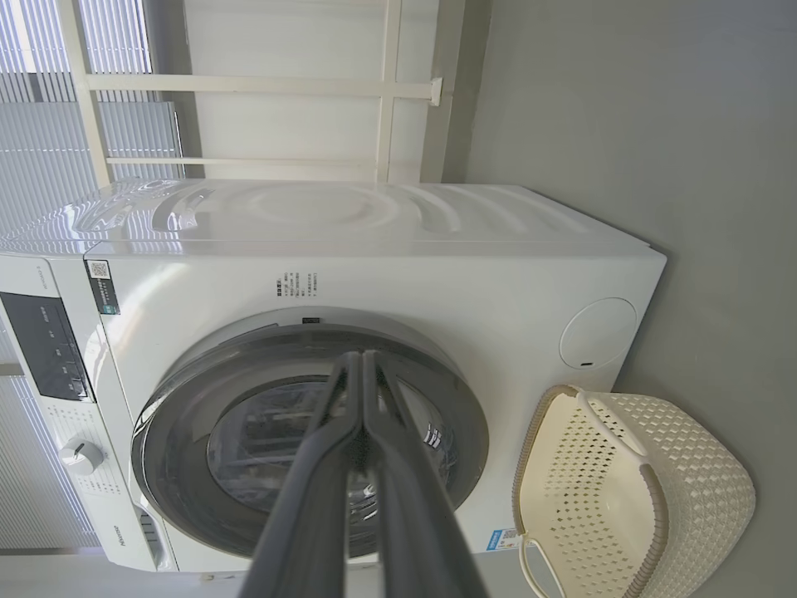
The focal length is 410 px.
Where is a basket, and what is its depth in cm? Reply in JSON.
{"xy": [632, 488], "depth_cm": 54.4}
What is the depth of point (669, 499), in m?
0.333
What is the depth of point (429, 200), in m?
0.619
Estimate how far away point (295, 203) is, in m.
0.578
